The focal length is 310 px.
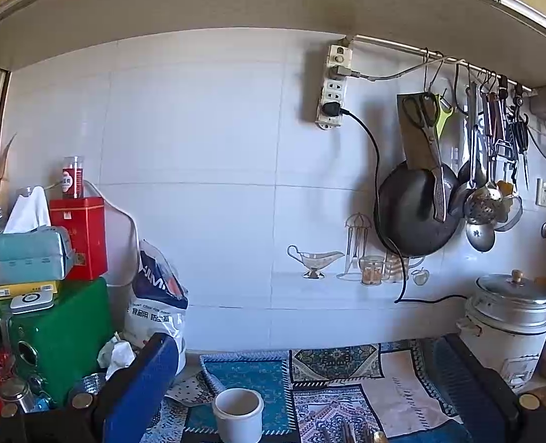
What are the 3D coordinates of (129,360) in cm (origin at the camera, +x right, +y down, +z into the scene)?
(-30.7, 27.7, 54.0)

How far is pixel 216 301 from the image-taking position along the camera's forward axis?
71.5 cm

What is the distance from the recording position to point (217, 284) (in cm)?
70.9

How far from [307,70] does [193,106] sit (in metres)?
0.271

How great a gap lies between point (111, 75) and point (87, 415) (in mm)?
806

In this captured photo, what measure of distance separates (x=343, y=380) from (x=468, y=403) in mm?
700

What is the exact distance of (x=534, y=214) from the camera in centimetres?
69.4

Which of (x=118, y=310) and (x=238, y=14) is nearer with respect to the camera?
(x=238, y=14)

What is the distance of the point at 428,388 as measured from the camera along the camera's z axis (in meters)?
0.603

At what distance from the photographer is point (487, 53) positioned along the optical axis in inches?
20.12

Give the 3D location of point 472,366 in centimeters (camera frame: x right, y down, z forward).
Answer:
(6.4, 4.7, 7.6)

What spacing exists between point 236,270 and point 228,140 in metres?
0.298

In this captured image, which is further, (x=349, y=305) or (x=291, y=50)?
(x=349, y=305)

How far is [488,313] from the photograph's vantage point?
1.805ft

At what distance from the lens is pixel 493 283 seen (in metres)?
0.592

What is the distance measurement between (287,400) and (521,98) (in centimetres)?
97.2

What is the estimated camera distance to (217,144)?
66.8 cm

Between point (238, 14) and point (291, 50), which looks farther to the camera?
point (291, 50)

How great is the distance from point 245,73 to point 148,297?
1.763 ft

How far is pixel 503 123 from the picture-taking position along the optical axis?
0.564 meters

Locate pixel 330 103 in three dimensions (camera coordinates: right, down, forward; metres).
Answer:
(0.117, -0.257, 0.620)
